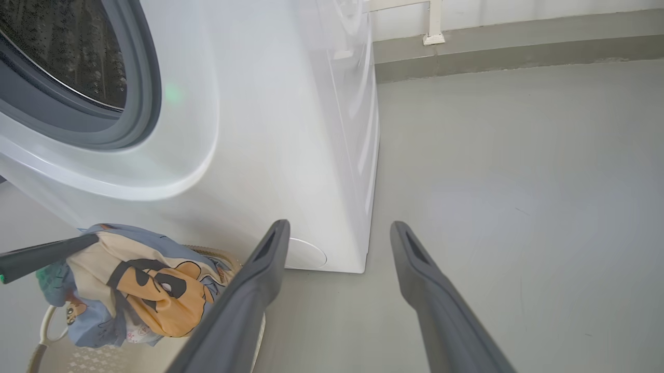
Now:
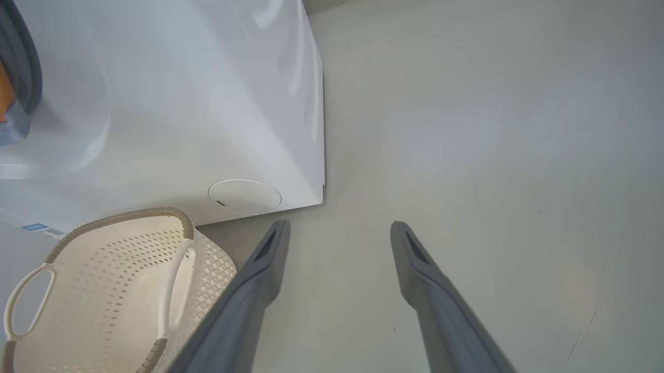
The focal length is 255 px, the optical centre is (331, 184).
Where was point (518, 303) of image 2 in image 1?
out of view
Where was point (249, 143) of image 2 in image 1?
[320, 214]
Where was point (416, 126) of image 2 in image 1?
[466, 214]
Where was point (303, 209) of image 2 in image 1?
[344, 273]
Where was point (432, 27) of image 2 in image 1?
[489, 118]
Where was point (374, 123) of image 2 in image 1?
[423, 201]
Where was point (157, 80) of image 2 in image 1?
[264, 155]
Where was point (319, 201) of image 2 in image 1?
[362, 270]
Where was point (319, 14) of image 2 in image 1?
[381, 85]
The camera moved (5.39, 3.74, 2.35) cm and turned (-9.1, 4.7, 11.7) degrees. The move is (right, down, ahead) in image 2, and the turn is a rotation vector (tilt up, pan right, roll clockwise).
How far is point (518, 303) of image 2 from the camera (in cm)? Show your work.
Match in image 1: out of view, so can't triangulate
Depth by eye ≈ 28.5 cm
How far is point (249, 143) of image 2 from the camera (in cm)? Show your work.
Match in image 1: (320, 214)
Lens distortion: small
Corrected for the turn = (320, 214) rotated by (9.1, -4.7, -11.7) degrees = (301, 177)
Disparity in x = 301 − 249 = 52 px
Pixels from centre = 301 − 331 = -30 px
Depth = (focal length × move right − pixels from centre × move ahead) / disparity = (255 × 5.39 − (-30) × 2.35) / 52 = (1374.45 − (-70.5)) / 52 = 1444.95 / 52 = 27.8 cm
